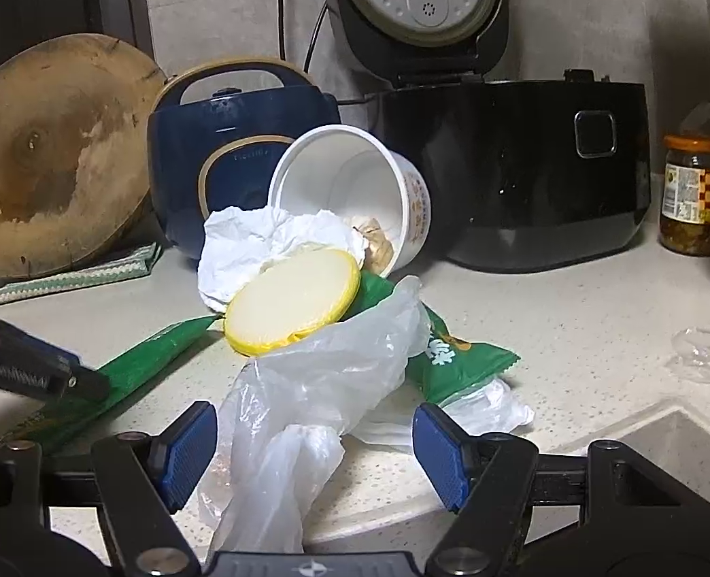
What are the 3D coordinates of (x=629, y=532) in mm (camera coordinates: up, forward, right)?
(-34, 57, 40)

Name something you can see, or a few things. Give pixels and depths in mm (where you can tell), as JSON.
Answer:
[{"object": "clear plastic bag", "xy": [307, 411]}, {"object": "tipped white cup", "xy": [347, 179], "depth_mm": 443}, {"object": "yellow lid", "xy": [291, 302], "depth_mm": 354}]

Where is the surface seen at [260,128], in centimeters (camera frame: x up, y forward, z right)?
(15.4, 45.6, -8.9)

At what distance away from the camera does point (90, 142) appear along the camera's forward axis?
565mm

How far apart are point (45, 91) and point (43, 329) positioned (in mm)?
347

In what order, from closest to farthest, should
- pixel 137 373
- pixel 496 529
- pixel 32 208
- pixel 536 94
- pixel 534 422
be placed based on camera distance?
1. pixel 496 529
2. pixel 534 422
3. pixel 137 373
4. pixel 536 94
5. pixel 32 208

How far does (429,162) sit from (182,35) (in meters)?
0.43

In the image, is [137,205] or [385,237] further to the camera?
[137,205]

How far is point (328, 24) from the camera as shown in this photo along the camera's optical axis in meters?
0.65

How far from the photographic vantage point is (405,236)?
0.38 meters

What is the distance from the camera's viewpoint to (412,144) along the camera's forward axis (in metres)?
0.47

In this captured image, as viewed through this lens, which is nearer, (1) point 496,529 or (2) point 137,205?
(1) point 496,529

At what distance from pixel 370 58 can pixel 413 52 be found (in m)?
0.06

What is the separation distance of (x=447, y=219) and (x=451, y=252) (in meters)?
0.04

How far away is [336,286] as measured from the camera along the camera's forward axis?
0.35m

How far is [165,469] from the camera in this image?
0.286 ft

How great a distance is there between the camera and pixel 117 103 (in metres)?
0.57

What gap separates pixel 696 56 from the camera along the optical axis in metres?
0.43
